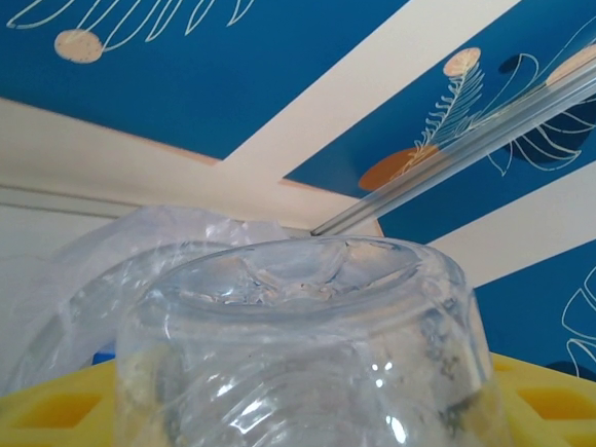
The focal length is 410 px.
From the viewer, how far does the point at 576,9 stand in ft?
1.631

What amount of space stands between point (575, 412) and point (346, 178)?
67.4 cm

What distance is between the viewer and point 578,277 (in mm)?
630

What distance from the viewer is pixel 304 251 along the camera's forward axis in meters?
0.159

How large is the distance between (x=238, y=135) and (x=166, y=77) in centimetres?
13.5

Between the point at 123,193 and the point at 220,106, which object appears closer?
the point at 220,106

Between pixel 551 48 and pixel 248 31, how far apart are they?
44.8cm

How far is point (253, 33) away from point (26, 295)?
0.353 metres

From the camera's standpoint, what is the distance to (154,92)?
16.21 inches

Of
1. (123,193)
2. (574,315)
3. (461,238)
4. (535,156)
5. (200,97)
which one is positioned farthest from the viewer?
(461,238)

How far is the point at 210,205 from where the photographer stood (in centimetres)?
66.6

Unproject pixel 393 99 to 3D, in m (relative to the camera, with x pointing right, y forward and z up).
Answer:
(0.131, 0.550, 0.171)

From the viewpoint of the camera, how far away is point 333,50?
0.433 meters

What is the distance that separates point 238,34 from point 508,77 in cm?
42.8

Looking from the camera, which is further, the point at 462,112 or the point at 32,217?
the point at 462,112

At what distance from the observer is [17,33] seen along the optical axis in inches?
12.38

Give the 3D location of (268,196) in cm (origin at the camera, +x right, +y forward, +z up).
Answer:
(-5.1, 70.3, 4.7)

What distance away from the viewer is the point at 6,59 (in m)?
0.331

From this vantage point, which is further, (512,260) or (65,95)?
(512,260)

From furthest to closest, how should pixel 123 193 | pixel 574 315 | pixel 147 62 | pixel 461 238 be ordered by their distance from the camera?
pixel 461 238
pixel 574 315
pixel 123 193
pixel 147 62

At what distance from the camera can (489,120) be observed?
2.280 feet

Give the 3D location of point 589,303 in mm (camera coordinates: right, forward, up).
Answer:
(453, 617, -125)

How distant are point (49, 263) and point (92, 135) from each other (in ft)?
0.497
